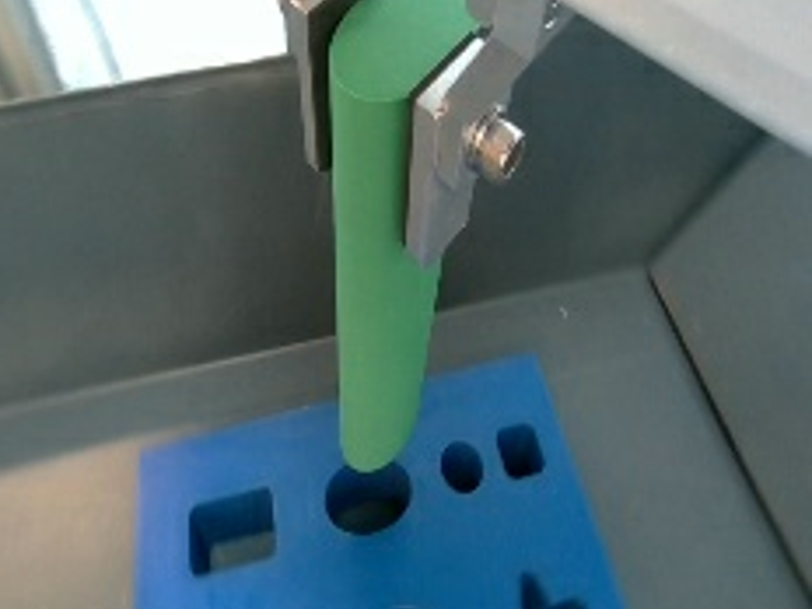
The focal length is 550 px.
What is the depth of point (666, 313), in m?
0.395
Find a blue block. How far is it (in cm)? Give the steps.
Pixel: (267, 568)
Edge pixels: (138, 551), (600, 551)
Apparent size = 600 - 138 = 462 px
Physical size ≈ 23.1 cm
Depth = focal length * physical size / apparent size = 550 * 23.1 / 462 = 27.5 cm
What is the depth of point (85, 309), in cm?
34.2
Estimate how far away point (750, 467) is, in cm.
33.3
